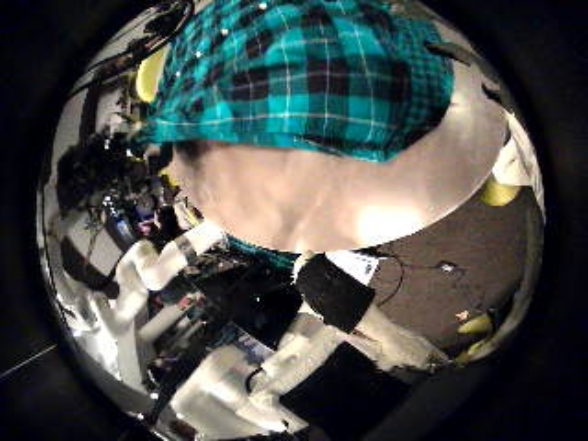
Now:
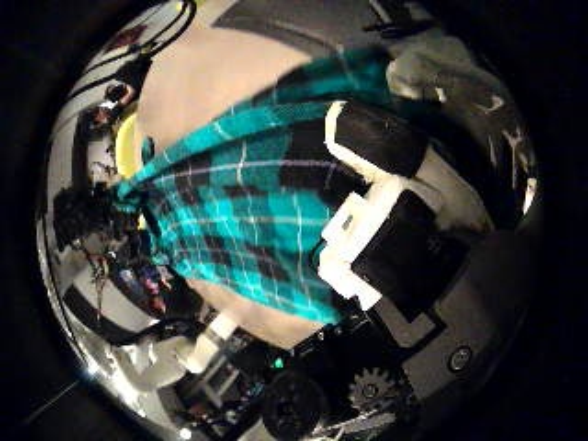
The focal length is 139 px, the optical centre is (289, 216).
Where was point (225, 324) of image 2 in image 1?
[203, 233]
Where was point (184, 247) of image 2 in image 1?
[192, 82]
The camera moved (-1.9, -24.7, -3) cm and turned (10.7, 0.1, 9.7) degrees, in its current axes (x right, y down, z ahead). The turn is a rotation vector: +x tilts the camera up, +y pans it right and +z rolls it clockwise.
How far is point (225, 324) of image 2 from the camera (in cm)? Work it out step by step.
Same point in image 1: (203, 233)
Lens distortion: too large to triangulate
Depth by eye ≈ 44.3 cm
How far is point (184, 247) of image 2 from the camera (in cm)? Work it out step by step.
Same point in image 1: (192, 82)
Lens distortion: too large to triangulate
Depth by eye ≈ 22.6 cm
